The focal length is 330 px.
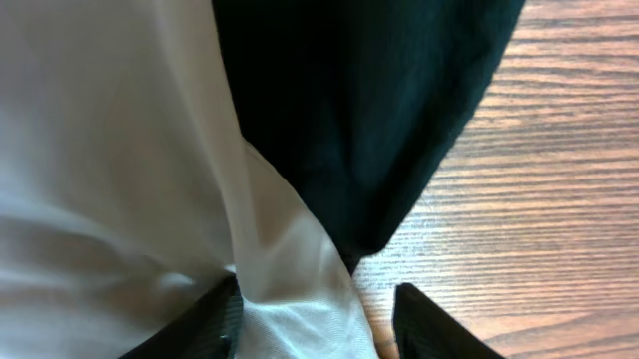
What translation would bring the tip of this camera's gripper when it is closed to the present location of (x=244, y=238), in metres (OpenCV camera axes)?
(-0.026, -0.014, 0.017)

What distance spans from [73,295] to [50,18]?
103 millimetres

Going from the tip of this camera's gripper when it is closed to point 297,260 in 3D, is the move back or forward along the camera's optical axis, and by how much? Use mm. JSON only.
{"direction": "forward", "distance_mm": 23}

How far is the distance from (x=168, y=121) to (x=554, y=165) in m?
0.133

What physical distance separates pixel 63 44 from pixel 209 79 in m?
0.043

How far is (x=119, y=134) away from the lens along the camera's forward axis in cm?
10.6

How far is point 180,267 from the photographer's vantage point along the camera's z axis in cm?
12.6

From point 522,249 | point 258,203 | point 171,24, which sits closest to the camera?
point 171,24

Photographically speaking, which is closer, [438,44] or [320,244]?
[438,44]

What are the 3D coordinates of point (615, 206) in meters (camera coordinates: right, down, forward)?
(0.112, 0.010, 0.122)

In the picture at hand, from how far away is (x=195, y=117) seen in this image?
0.333 ft

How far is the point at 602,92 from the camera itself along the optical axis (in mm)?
102

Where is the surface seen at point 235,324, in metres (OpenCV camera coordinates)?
(-0.025, 0.041, 0.093)

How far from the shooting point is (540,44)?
9.5cm

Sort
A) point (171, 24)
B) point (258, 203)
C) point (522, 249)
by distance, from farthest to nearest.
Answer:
point (522, 249) → point (258, 203) → point (171, 24)

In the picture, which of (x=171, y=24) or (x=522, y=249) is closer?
(x=171, y=24)

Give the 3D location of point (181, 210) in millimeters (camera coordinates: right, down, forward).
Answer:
(-51, 11, 118)

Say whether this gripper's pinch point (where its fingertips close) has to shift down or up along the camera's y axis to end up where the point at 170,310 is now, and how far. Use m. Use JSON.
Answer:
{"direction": "down", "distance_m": 0.021}

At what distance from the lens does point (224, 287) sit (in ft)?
0.274

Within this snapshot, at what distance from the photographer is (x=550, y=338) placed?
0.157 metres

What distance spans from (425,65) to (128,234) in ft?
0.392

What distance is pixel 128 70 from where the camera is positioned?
0.097 meters

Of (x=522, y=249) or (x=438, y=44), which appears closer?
(x=438, y=44)

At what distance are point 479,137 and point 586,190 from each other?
0.164 ft

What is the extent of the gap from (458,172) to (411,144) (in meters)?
0.021

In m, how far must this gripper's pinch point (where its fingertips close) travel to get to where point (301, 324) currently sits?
0.045

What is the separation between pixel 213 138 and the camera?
0.339 feet
